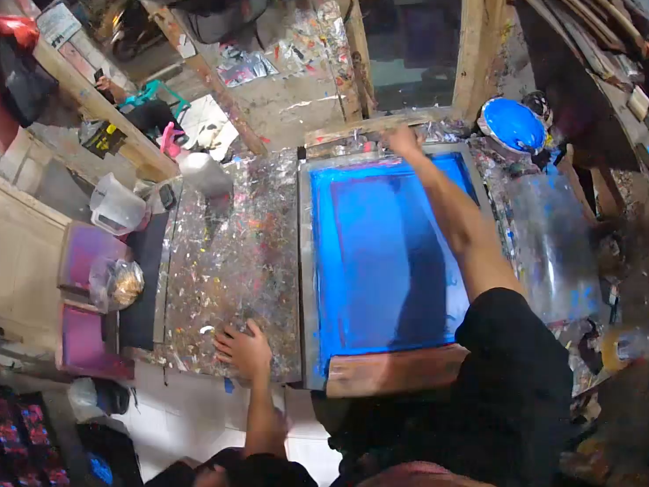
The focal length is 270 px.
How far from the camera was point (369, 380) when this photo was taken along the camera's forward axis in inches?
17.42

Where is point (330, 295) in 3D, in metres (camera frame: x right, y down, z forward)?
(0.014, 0.113, 0.579)

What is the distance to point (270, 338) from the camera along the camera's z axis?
574mm

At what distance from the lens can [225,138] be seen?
5.507 feet

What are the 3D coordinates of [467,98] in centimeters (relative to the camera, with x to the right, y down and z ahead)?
(46.2, -45.9, 68.5)

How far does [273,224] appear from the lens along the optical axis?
67.2 cm

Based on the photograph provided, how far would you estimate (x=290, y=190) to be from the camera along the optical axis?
0.695 m

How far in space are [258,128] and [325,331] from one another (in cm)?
59.4

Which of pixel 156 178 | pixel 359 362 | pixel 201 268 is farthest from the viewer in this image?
pixel 156 178

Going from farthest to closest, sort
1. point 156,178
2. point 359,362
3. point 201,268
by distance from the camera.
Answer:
point 156,178 > point 201,268 > point 359,362

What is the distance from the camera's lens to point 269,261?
2.101 ft

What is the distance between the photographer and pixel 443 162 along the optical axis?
594mm

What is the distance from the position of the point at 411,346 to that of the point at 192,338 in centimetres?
52.8

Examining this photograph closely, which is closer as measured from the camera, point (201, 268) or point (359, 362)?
point (359, 362)

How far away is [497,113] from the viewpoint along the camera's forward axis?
57.8 centimetres

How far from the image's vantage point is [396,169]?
621 millimetres

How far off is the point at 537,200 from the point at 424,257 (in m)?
0.312

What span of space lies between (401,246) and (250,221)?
385 millimetres

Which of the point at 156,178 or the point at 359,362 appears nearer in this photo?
the point at 359,362

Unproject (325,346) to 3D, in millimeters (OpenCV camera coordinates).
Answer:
(3, 215, 535)

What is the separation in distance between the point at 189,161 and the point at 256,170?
7.91 inches

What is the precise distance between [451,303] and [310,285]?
0.306m
